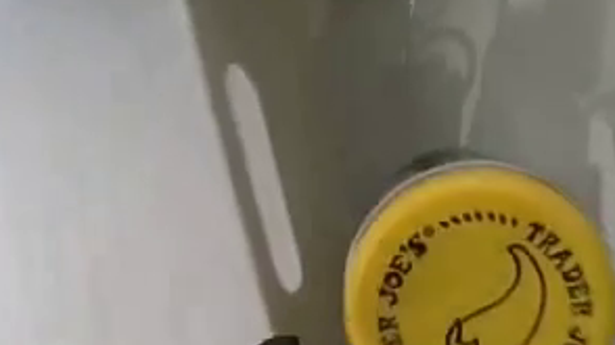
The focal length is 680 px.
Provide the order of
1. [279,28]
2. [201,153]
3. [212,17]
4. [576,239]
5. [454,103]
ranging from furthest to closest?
[201,153], [454,103], [279,28], [212,17], [576,239]

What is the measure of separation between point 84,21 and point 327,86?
85mm

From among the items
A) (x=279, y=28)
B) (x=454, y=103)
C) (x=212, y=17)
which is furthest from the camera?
(x=454, y=103)

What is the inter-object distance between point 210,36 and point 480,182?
0.229ft

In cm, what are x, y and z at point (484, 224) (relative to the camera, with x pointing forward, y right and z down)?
(11.2, 3.0, 0.9)

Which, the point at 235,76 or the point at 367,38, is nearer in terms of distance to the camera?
the point at 235,76

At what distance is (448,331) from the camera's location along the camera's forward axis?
11.5 cm

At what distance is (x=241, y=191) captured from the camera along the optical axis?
153 mm

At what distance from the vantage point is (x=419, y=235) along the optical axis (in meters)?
0.12

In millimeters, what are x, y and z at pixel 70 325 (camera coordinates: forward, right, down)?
(253, -84, 55)

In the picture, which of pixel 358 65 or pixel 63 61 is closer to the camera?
pixel 358 65

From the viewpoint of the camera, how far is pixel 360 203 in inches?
8.81

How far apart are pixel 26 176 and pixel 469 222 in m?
0.18

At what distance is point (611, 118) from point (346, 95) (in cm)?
8.6

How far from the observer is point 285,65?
0.18 meters

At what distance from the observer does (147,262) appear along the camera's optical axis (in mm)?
246

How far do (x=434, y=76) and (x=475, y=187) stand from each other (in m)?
0.11

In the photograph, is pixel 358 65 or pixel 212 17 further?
pixel 358 65

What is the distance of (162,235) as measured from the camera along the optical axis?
9.59 inches

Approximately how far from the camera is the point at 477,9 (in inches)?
8.42

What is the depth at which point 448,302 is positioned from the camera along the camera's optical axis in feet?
0.38

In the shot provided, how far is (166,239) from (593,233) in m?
0.17

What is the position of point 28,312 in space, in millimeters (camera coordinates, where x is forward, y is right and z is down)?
(256, -99, 51)
